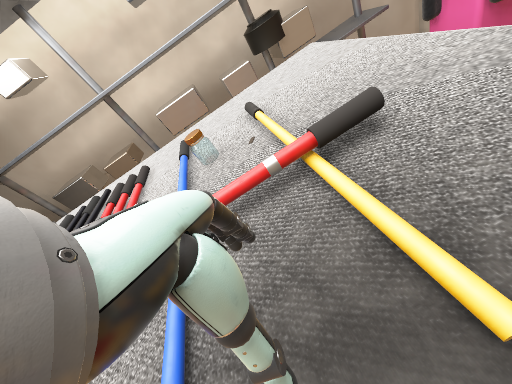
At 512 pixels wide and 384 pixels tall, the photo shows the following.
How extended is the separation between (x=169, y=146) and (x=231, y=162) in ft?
1.99

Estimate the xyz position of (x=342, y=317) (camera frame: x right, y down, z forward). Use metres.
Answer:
(0.090, 0.131, 0.217)

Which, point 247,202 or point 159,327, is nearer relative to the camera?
point 159,327

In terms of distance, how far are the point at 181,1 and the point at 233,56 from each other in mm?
486

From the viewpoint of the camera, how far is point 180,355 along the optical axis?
261 mm

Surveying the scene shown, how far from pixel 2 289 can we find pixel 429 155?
39.0 cm

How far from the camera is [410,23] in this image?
1978 millimetres

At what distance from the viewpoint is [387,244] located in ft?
0.80

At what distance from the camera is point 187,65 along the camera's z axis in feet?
5.59

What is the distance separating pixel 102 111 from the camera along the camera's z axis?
1.72 m

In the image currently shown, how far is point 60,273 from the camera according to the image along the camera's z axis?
0.04m

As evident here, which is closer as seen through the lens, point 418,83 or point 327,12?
point 418,83

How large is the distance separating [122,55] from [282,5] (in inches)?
51.04

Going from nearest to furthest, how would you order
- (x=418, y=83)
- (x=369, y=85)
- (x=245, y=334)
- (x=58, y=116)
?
(x=245, y=334), (x=418, y=83), (x=369, y=85), (x=58, y=116)

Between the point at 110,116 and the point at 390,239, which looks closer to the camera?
the point at 390,239

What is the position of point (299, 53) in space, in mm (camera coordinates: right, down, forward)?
(208, -664, 1001)

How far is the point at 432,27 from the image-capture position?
142.6 centimetres

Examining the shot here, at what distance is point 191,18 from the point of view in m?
1.56

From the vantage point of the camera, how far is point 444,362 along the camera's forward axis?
0.17 meters

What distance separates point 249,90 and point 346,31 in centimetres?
91.3

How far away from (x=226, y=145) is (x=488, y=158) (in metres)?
0.59

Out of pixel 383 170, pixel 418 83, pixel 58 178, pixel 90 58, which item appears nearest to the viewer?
pixel 383 170

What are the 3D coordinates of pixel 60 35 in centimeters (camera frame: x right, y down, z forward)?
(-133.7, -107.0, 142.8)
